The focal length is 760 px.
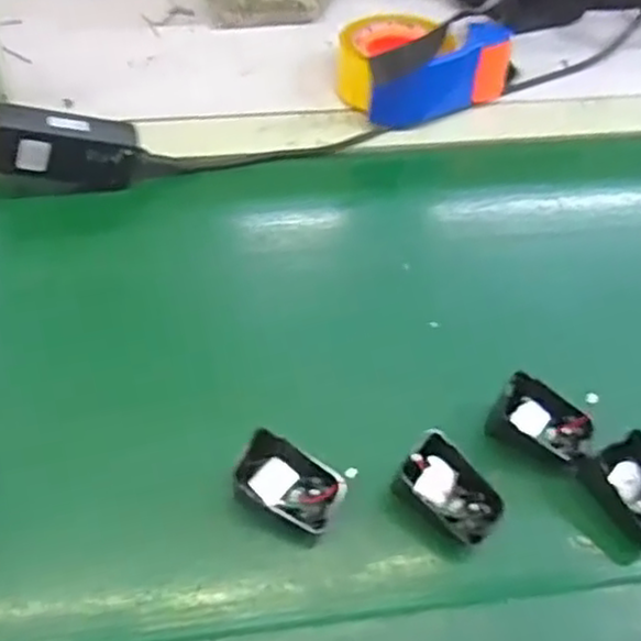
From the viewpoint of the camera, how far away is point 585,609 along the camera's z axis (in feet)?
1.599

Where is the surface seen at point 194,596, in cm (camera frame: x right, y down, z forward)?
(-7.8, 16.9, 45.8)

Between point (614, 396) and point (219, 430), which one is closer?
point (219, 430)

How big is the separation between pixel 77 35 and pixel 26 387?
0.362m

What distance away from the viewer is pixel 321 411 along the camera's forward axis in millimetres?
811

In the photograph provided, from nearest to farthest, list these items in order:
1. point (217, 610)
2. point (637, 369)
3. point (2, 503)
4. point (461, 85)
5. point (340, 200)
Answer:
1. point (217, 610)
2. point (2, 503)
3. point (461, 85)
4. point (340, 200)
5. point (637, 369)

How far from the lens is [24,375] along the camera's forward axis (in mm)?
665

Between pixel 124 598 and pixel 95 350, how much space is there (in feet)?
1.027

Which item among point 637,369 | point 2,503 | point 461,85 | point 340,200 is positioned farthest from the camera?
point 637,369

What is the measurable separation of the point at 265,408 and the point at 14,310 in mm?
272

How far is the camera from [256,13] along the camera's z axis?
783 millimetres

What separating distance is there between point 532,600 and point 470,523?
0.058m

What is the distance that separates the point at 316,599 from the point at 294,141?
0.420 meters

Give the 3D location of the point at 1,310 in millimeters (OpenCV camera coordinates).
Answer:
(-287, -9, 655)

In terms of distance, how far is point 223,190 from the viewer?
765 mm

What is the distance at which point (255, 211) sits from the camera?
2.559 feet

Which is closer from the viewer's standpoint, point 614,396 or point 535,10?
point 535,10

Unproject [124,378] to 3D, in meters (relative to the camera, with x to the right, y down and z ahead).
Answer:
(-0.192, 0.057, 0.725)

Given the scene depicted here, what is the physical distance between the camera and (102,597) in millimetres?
451

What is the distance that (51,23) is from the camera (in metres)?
0.750

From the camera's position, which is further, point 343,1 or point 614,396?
point 614,396

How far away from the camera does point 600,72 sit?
2.671 ft
